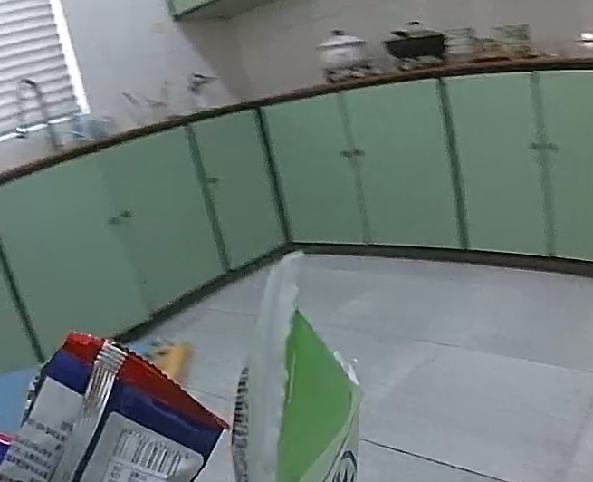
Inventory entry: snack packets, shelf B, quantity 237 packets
<question>how far away is the green-and-white wrapper at pixel (301, 452) from the spot at (180, 25)
[feet] Round it.</question>
<answer>10 ft.</answer>
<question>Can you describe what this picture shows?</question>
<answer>It shows a kitchen with a long run of cabinets, pots on the counter, a sink tap near a window with blinds, a pale tiled floor, and some packets close to the camera.</answer>
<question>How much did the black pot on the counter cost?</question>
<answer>Can't tell from the photo.</answer>
<question>Range to the spot at (337, 253)? [feet] Round it.</question>
<answer>9 ft.</answer>
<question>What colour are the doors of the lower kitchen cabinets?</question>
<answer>The lower cabinet doors are light green.</answer>
<question>How far away does the spot at (51, 168) sit from the point where this was shot? [feet] Round it.</question>
<answer>6 ft.</answer>
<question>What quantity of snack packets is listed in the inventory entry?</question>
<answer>237 packets</answer>
<question>Give me the range from the camera to the spot at (400, 429). [feet] Round it.</question>
<answer>4 ft.</answer>
